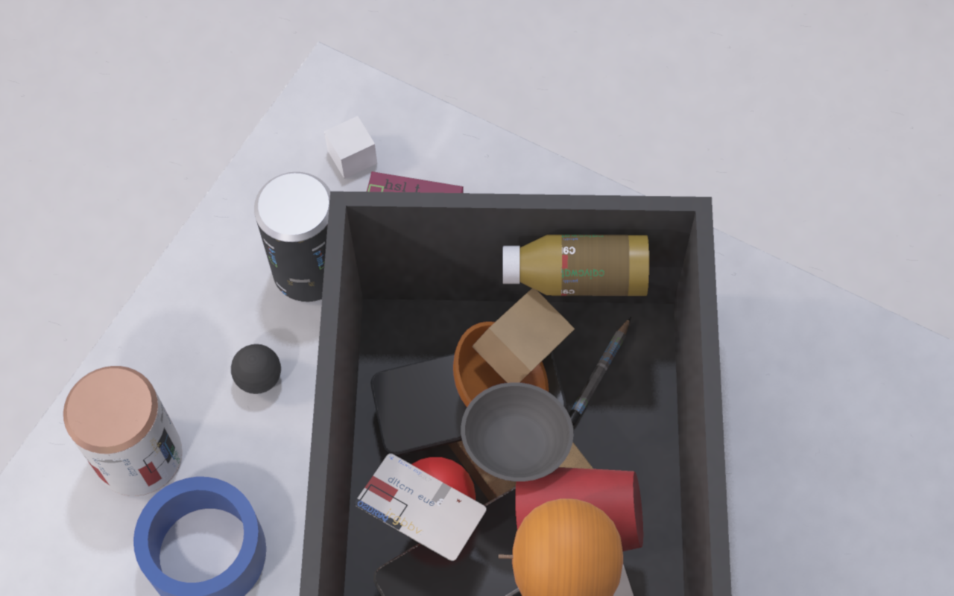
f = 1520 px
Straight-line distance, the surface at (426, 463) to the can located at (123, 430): 24 cm.
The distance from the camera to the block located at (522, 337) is 119 cm.
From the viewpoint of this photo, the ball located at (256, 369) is 127 cm away.
